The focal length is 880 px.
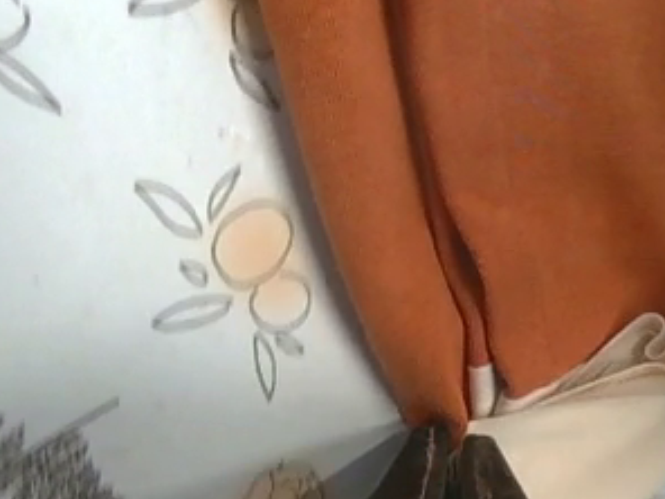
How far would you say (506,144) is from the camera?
0.14 metres

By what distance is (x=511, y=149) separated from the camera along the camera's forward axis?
0.449 feet

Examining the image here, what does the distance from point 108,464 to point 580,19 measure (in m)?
0.10

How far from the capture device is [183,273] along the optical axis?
0.12 meters

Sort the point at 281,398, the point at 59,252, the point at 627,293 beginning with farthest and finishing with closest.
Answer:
the point at 627,293 > the point at 281,398 > the point at 59,252

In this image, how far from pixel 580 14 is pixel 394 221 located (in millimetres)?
46

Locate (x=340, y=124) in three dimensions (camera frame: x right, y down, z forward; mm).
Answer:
(1, -16, 122)

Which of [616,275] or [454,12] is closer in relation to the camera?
[454,12]

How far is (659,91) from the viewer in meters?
0.15

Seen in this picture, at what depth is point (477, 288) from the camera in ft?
0.45

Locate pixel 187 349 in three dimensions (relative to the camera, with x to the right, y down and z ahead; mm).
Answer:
(-20, 14, 124)

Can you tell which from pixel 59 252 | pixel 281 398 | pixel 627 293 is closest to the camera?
pixel 59 252

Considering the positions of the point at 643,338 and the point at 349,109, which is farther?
the point at 643,338

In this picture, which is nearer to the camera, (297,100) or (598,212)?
(297,100)

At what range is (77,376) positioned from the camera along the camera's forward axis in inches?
4.58

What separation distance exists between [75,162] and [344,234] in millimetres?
36

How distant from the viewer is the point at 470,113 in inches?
5.18

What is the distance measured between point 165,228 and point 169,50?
0.073 ft

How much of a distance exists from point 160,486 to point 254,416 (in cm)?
1.6

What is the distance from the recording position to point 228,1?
0.393ft

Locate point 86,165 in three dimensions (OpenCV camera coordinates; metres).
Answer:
(-0.029, -0.010, 0.113)

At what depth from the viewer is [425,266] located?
0.13 metres
